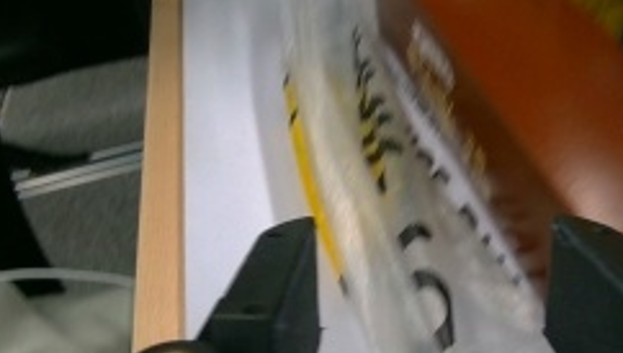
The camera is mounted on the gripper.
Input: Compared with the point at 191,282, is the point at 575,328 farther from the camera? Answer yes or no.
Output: no
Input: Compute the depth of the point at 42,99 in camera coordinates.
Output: about 1.564 meters
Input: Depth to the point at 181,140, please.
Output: about 0.278 meters
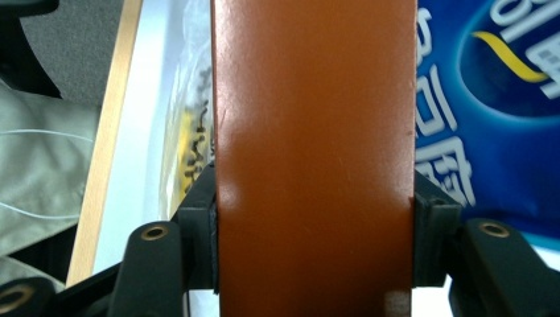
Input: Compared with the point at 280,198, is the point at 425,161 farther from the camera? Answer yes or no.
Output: yes
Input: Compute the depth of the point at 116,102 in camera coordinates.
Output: about 0.294 meters
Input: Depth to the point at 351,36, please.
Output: about 0.067 meters
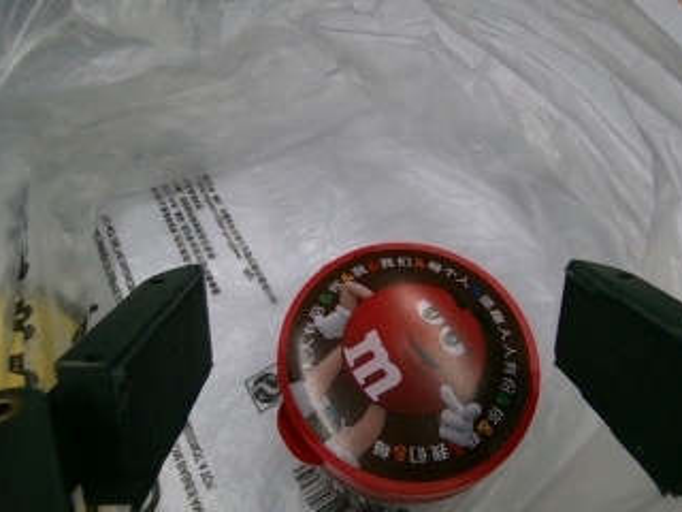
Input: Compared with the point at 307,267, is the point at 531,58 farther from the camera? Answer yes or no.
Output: no
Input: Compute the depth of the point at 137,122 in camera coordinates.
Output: about 0.215 meters
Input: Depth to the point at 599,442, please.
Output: about 0.166 meters
